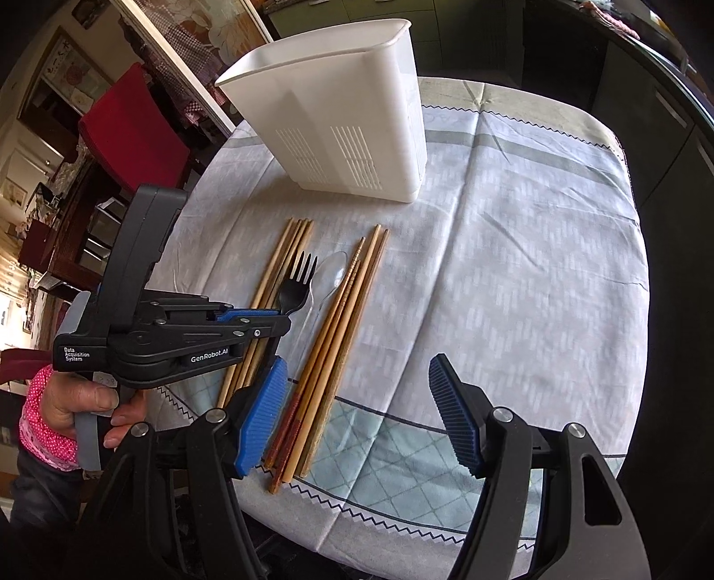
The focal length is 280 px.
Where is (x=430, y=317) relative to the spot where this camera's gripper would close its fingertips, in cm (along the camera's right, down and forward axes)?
(5.7, -1.9, 7.6)

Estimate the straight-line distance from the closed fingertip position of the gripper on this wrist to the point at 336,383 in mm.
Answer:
87

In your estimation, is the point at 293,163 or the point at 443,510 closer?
the point at 443,510

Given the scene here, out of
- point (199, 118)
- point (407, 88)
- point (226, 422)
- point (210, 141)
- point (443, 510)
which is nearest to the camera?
point (226, 422)

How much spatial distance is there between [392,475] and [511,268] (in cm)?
18.7

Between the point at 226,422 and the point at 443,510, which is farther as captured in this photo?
the point at 443,510

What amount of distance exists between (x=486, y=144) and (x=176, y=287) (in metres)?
0.406

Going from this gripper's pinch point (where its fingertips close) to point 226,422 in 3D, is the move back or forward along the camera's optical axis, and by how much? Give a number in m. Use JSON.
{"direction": "back", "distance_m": 0.057}

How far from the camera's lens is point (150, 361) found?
10.3 centimetres

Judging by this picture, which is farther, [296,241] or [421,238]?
[296,241]

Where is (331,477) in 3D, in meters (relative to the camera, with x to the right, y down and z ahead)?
(-0.019, 0.147, 0.187)

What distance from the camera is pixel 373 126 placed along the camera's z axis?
15.8cm

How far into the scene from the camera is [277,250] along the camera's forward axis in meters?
0.263

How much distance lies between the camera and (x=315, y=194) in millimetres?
276

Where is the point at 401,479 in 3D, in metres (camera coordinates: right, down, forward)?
(0.035, 0.140, 0.172)

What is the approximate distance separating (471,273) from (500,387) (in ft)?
0.304

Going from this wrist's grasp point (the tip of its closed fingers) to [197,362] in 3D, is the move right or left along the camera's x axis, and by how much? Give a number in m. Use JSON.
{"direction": "left", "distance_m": 0.087}

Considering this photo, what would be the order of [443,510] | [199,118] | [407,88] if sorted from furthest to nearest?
[199,118], [443,510], [407,88]

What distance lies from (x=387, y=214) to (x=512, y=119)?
0.211m

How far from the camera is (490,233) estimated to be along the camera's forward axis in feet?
0.695

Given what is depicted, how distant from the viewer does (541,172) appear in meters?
0.212

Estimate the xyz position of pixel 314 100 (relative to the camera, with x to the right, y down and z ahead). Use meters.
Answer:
(-0.026, -0.127, 0.146)

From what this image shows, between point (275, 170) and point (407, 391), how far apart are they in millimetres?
290

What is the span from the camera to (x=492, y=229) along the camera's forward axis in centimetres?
21.2

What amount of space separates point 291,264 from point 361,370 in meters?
0.118

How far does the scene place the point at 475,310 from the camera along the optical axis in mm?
197

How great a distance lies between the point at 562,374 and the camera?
0.527 feet
